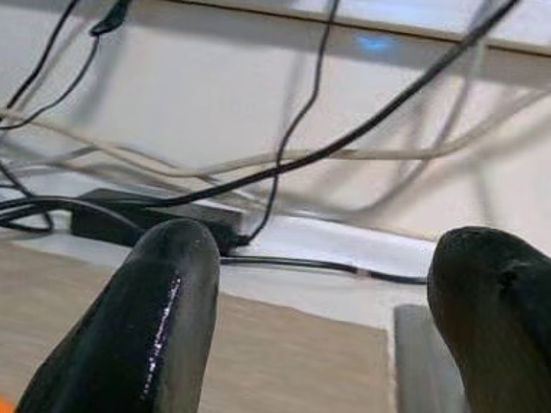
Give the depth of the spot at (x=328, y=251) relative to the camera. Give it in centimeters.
48 centimeters
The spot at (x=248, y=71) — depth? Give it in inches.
19 inches
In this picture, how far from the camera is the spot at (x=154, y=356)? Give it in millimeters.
62 millimeters
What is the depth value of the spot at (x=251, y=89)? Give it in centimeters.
49 centimeters
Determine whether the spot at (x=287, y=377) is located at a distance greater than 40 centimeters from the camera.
No
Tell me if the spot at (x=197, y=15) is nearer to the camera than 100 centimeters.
Yes
